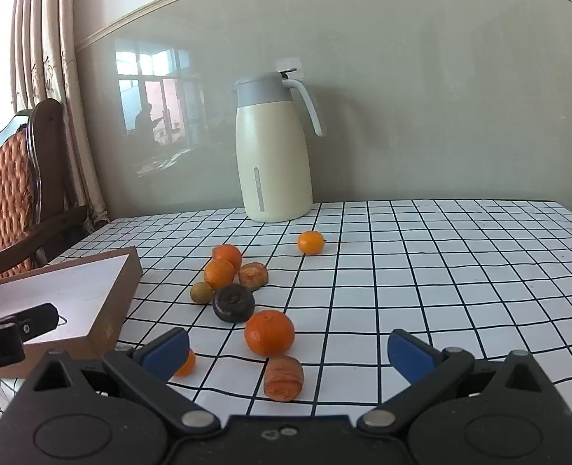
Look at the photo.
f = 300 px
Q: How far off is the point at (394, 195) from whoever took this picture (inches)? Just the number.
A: 24.7
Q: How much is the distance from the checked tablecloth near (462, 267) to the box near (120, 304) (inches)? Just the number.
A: 16.4
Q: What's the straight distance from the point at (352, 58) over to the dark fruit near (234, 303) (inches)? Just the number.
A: 20.7
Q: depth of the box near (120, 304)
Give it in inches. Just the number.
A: 12.5
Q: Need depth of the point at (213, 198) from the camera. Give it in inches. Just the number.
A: 28.4
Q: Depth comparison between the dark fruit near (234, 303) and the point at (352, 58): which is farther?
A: point at (352, 58)
